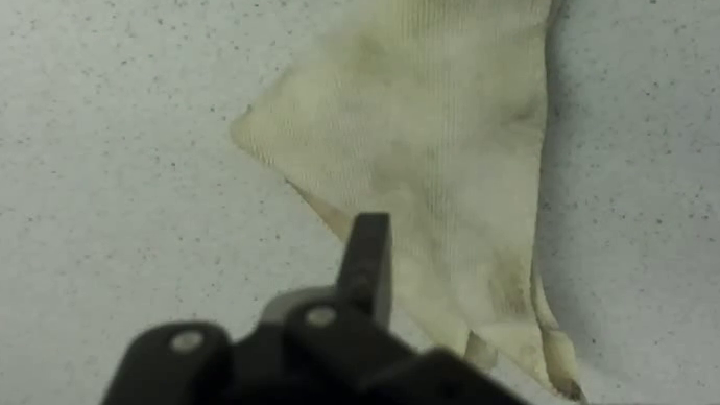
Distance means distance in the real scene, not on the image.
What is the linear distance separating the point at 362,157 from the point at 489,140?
0.060m

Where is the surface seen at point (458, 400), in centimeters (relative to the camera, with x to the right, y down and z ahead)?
(1.2, 2.3, 9.1)

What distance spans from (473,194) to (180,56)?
147mm

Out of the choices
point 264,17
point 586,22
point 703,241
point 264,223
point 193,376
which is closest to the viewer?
point 193,376

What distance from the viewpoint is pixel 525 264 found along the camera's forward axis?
34.0cm

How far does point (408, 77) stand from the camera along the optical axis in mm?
335

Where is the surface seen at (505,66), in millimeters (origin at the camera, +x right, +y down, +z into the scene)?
(63, -59, 326)

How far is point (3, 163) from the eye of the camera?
40.1 cm

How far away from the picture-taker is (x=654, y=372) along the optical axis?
1.337ft

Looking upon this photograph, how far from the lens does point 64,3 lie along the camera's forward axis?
0.347m

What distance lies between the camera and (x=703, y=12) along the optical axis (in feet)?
0.978

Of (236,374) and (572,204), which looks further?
(572,204)

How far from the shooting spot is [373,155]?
36.0 cm

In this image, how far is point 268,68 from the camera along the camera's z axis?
13.65 inches

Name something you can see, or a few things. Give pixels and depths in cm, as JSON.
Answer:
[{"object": "cloth", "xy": [442, 96], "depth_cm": 33.8}]

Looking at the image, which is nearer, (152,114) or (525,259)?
(525,259)

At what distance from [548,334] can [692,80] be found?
13.5 cm

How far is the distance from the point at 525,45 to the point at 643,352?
0.612 ft
